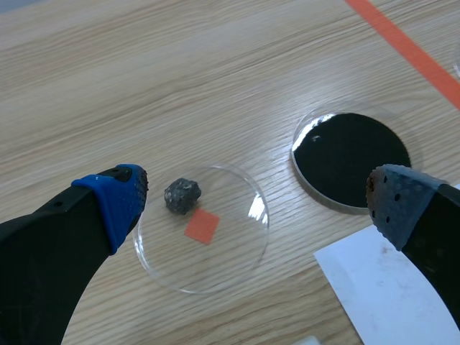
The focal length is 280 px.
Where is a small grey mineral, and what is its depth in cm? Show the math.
Location: (181, 195)
Endpoints: (168, 209), (195, 182)
Apparent size = √((195 - 168)² + (209 - 182)²) = 38 px
Actual size ≈ 2.6 cm
Distance from the camera = focal length × actual size / apparent size = 280 × 2.6 / 38 = 19.2 cm
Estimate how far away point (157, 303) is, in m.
0.17
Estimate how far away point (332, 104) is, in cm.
22.8
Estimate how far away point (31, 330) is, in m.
0.06
